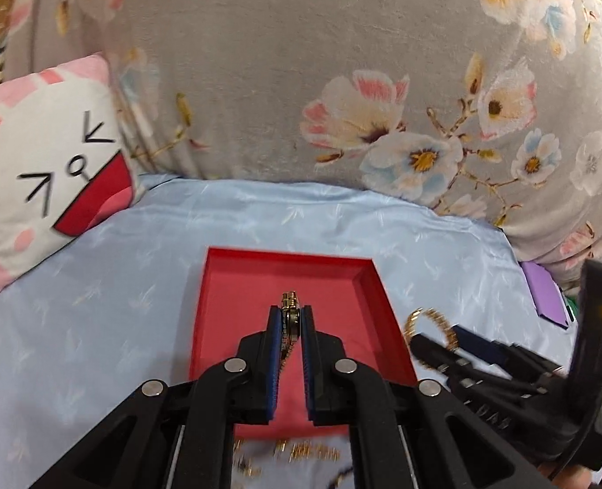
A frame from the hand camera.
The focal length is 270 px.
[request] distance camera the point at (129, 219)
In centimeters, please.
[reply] About 39.9 centimeters.
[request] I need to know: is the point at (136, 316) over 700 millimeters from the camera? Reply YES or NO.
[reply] NO.
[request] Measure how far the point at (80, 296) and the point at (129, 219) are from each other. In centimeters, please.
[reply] About 16.5 centimeters.
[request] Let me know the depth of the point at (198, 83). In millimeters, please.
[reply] About 386 millimeters.
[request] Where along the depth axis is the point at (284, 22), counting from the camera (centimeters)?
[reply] About 31.2 centimeters.
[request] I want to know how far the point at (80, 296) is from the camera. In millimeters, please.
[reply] About 282 millimeters.
